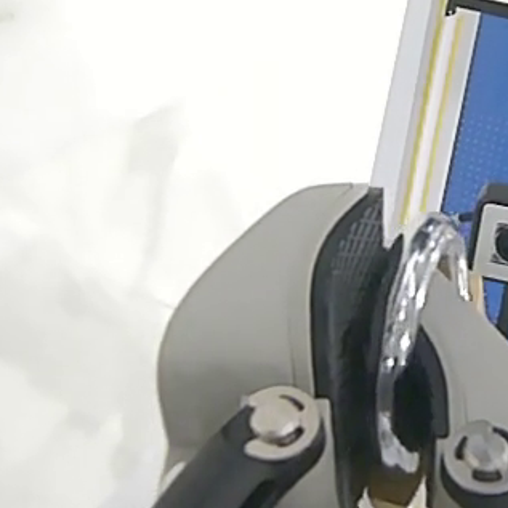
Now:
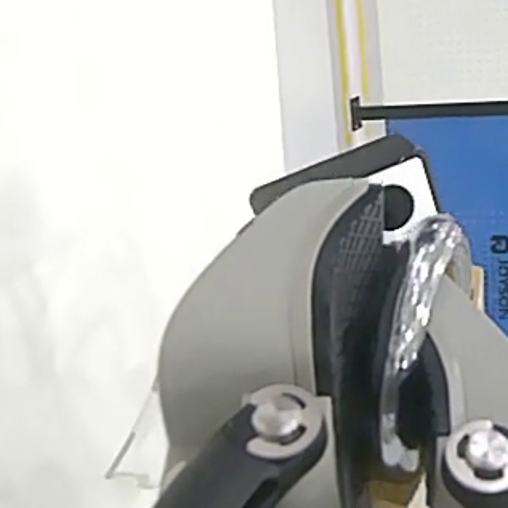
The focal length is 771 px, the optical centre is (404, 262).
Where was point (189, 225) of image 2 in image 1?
[296, 101]
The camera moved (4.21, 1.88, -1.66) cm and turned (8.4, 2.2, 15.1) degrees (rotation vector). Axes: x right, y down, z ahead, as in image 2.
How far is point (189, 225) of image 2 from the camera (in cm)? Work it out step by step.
Match in image 1: (296, 101)
Lens distortion: small
Without the rotation = (296, 101) rotated by (-8.4, -2.2, -15.1) degrees = (245, 251)
Disparity in x = 245 − 189 = 56 px
Pixels from centre = 245 − 404 = -159 px
Depth = (focal length × move right − pixels from centre × move ahead) ÷ disparity = (771 × 4.21 − (-159) × (-1.66)) ÷ 56 = (3245.91 − 263.94) ÷ 56 = 2981.97 ÷ 56 = 53.2 cm
